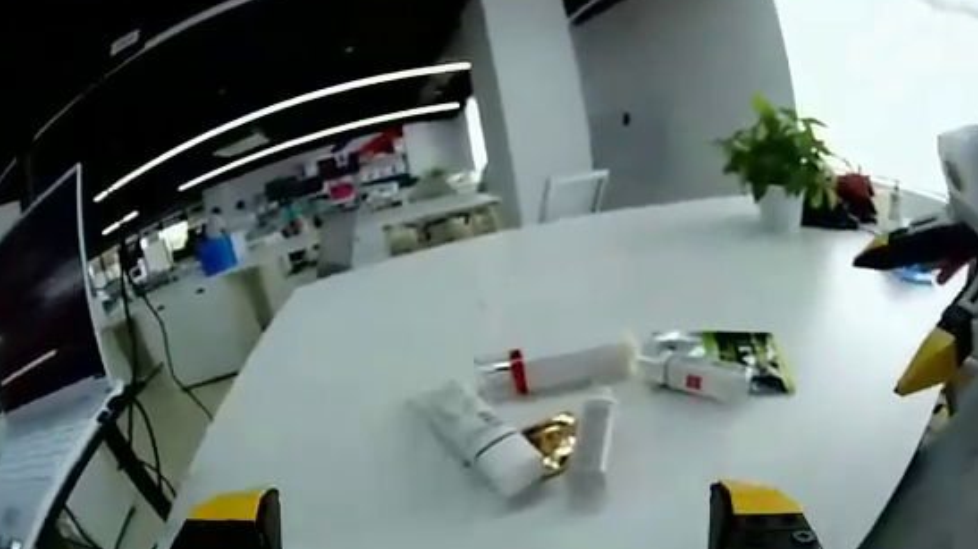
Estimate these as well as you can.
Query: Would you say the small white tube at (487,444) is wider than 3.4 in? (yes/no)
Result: no
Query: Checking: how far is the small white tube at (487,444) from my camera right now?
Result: roughly 10.8 in
